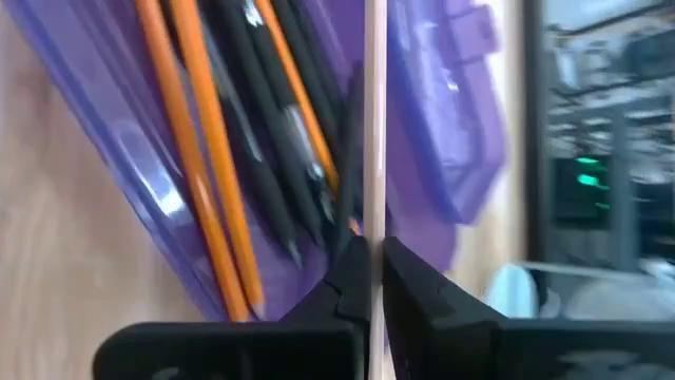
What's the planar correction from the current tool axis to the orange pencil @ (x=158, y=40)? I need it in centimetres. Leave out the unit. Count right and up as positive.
(-7.7, 6.4)
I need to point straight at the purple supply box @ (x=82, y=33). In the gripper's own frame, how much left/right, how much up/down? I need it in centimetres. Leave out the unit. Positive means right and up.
(-9.9, 6.6)
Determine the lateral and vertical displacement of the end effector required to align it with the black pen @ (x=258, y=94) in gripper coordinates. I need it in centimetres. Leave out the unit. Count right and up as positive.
(-4.5, 4.3)
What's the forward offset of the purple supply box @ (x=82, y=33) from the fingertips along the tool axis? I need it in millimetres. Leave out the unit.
34
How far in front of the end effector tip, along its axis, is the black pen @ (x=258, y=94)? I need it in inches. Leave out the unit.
2.3
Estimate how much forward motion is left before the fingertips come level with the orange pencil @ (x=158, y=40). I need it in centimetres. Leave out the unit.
4.2
